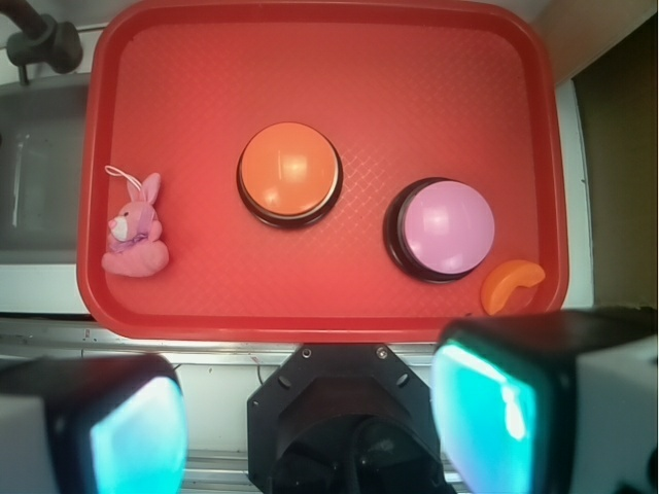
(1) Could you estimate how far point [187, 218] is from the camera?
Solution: 11.2 inches
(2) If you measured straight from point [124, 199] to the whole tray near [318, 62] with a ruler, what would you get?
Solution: 8.1 inches
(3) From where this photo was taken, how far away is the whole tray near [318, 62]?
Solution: 11.6 inches
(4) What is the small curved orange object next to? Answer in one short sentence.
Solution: It is next to the round button with the pinkish-purple top.
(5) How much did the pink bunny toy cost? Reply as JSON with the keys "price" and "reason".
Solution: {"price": null, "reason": "The photo doesn't show what the toy cost, so I can't tell."}
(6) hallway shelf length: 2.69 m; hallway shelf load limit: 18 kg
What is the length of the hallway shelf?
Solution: 2.69 m
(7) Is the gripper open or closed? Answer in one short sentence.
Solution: The gripper is open, with its two fingers held apart.
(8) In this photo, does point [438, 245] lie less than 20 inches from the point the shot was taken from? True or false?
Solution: True
